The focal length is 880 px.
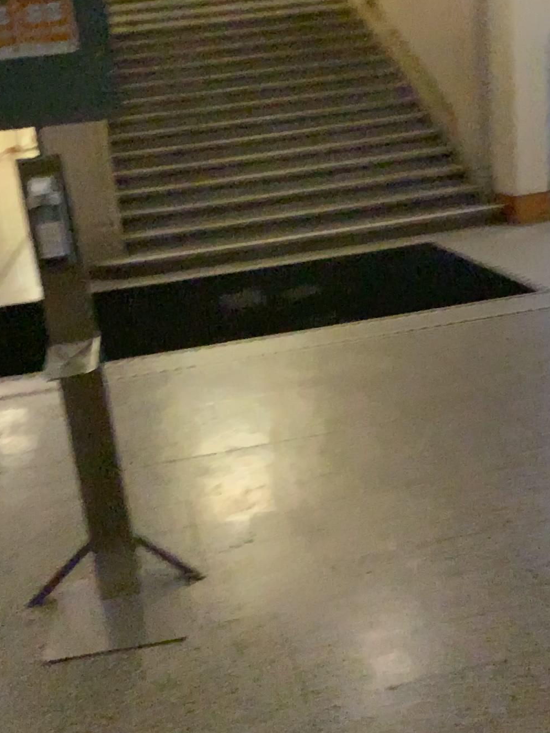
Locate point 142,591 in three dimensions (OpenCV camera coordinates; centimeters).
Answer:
(-40, 68, 267)

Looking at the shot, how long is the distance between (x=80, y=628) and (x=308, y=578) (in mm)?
679

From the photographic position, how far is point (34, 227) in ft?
7.64

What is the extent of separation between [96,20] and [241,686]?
1836mm

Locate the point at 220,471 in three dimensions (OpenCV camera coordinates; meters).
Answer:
(-0.21, 0.41, 3.43)

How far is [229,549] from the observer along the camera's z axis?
2874mm

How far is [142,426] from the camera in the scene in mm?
3950

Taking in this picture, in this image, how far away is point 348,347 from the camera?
15.5 feet

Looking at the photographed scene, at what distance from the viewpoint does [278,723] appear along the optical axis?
2101mm

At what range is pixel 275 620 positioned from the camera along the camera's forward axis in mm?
2489

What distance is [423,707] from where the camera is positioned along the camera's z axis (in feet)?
6.89

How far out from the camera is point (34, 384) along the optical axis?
4688 millimetres

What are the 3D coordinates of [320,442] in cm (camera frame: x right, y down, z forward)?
(18, 31, 360)

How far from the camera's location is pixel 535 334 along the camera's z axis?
4.57 metres

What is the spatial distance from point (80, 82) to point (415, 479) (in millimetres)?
1781

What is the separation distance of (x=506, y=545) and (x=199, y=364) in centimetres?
234
